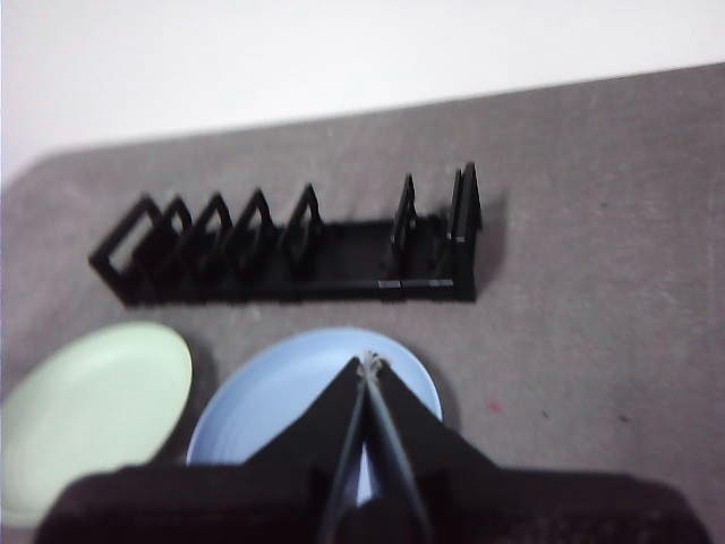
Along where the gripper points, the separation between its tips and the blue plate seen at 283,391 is twenty-seven centimetres.
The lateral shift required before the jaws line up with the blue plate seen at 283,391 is eight centimetres left.
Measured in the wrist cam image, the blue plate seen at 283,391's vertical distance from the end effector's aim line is twenty centimetres down.
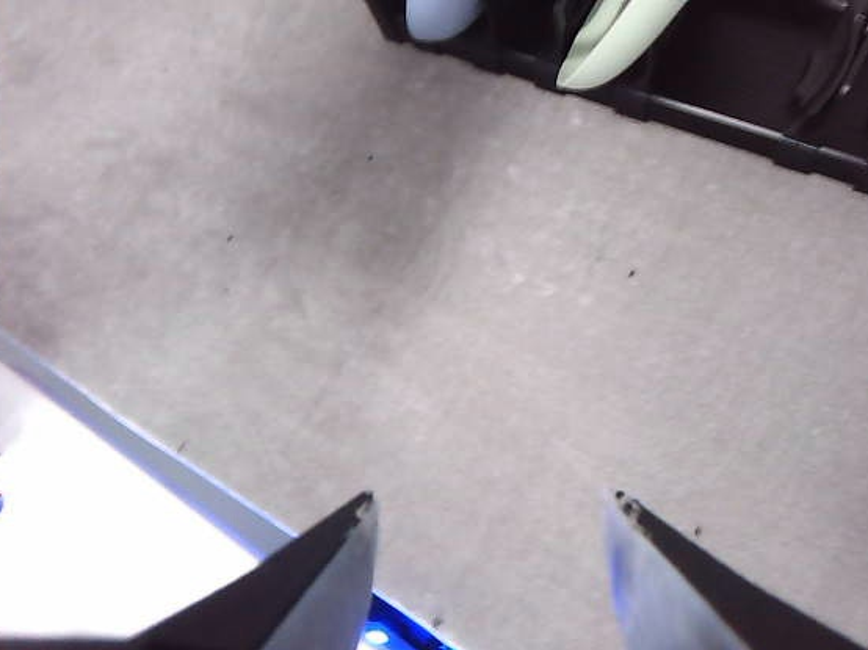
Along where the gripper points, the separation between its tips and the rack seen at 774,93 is thirty-eight centimetres.
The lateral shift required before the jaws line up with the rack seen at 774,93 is eighteen centimetres right.
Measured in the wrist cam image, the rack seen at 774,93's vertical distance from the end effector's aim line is eight centimetres up.
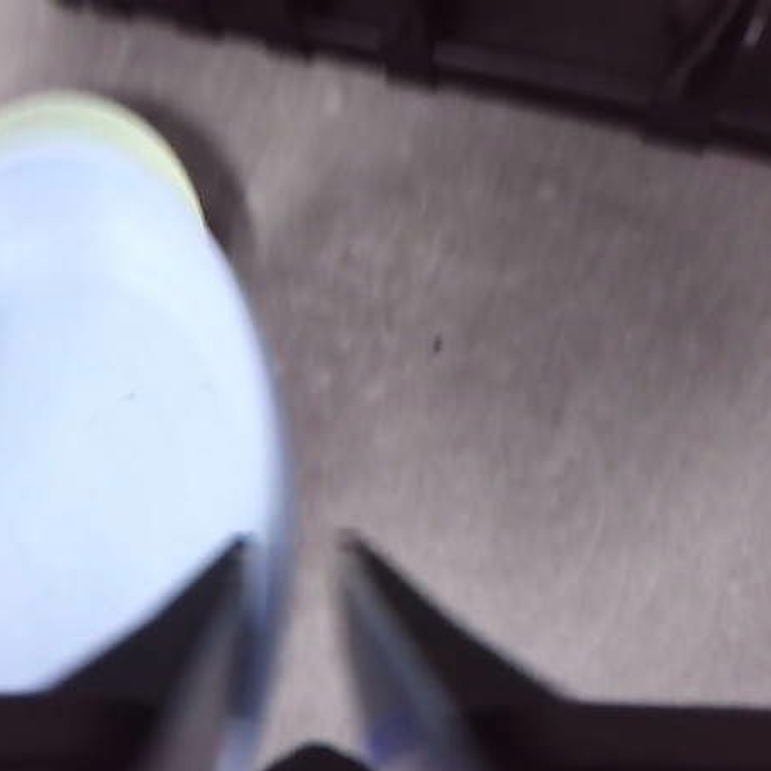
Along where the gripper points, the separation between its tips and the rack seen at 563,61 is twenty-two centimetres.
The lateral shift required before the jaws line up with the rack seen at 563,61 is ten centimetres right.
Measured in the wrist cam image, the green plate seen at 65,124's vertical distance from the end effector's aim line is six centimetres up.
